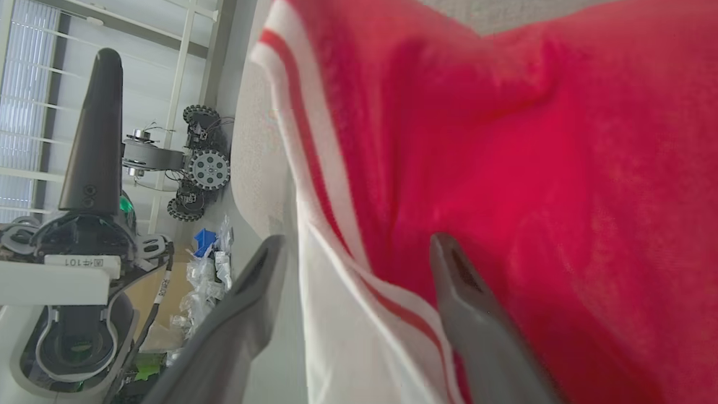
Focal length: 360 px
Between pixel x=453, y=6 and pixel x=511, y=22, the one that comes first in depth is pixel x=511, y=22.
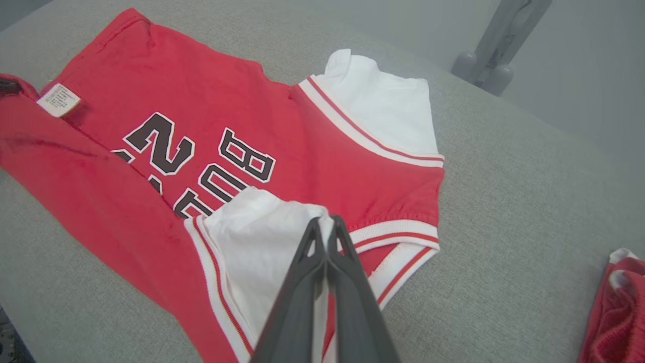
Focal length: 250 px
Between pixel x=517, y=144 and pixel x=267, y=172, the one that comes first in depth is pixel x=267, y=172.
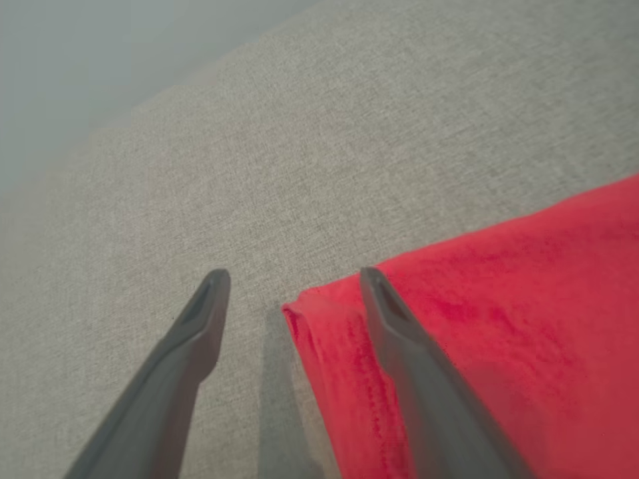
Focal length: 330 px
Between pixel x=605, y=378 and pixel x=98, y=92, the one that comes first in depth is pixel x=605, y=378.
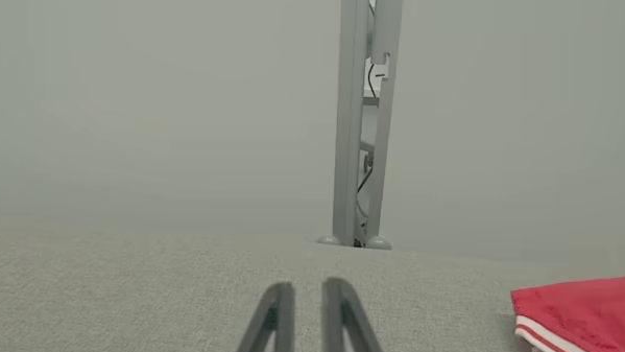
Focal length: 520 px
Between pixel x=614, y=324 and pixel x=457, y=176, the one that comes first in depth is pixel x=614, y=324.
